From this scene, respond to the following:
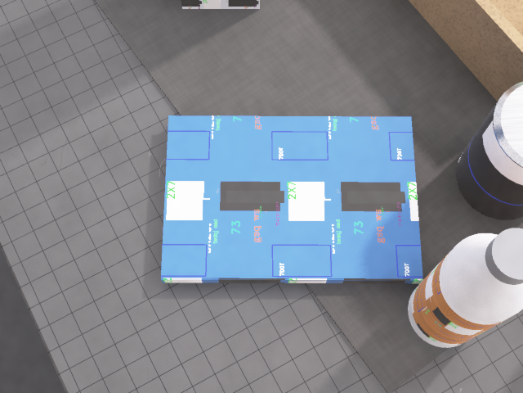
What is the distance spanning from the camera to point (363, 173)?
60.6cm

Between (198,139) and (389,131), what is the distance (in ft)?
0.524

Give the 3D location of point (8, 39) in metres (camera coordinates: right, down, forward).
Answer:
(-0.226, -0.140, 0.662)

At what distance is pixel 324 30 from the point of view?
665 millimetres

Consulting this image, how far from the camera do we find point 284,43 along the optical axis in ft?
2.166

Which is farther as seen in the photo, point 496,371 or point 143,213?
point 143,213

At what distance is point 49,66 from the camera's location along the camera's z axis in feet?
2.144

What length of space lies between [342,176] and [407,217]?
6.1 cm

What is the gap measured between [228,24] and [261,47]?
0.123ft

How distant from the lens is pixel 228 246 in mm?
584

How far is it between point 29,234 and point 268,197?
0.196 meters

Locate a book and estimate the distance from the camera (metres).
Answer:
(290, 201), 0.597 metres

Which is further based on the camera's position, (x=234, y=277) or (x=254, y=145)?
(x=254, y=145)

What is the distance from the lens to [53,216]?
1.994 ft

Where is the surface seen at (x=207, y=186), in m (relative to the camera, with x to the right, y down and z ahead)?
(-0.043, -0.008, 0.601)

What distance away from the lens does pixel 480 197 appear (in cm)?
58.3

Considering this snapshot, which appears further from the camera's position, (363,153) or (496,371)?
(363,153)

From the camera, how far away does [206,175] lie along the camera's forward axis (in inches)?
23.78
